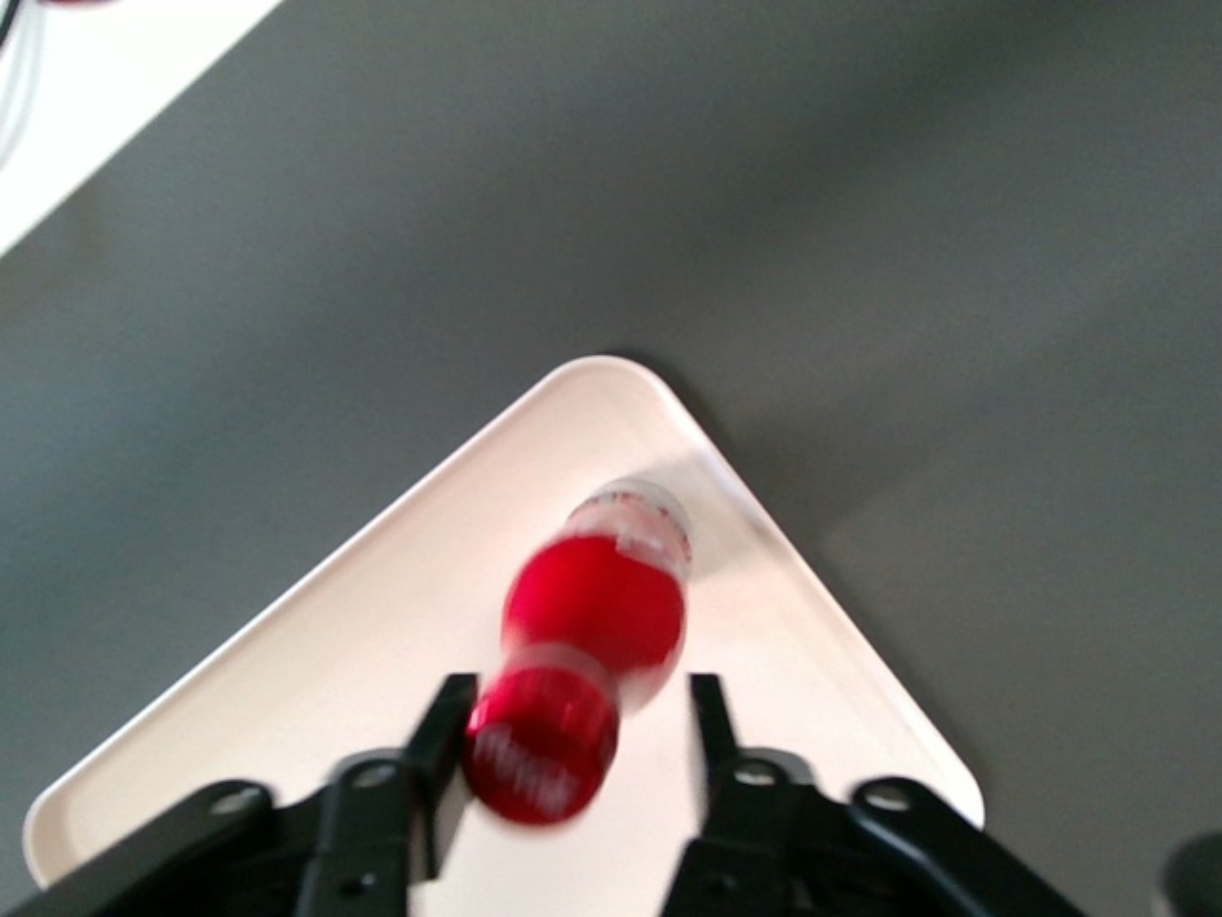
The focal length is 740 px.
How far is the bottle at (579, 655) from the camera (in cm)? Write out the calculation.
Actual span ~ 4.1 cm
Opposite edges: (501, 631), (663, 682)
Apparent span = sqrt((663 - 501)**2 + (682 - 631)**2) = 170 px
Depth = focal length * actual span / apparent span = 740 * 4.1 / 170 = 17.8 cm
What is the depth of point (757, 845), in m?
0.084
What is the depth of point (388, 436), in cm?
31.1
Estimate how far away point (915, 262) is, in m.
0.287
